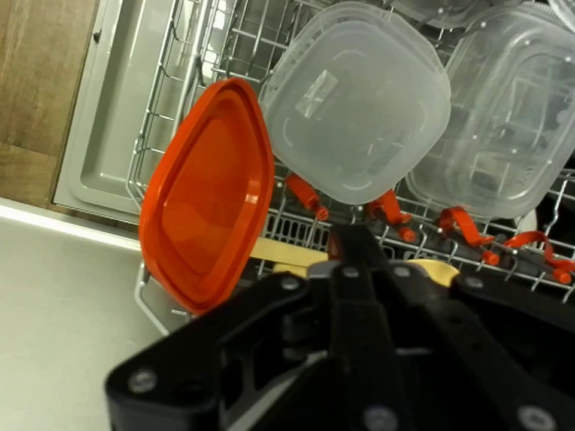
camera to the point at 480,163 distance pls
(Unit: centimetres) 44.1 cm
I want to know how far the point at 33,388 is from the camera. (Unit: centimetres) 39.9 cm
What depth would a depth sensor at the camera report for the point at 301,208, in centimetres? 46.7 cm
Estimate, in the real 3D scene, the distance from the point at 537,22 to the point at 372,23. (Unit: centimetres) 15.1 cm
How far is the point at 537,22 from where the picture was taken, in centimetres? 40.7 cm
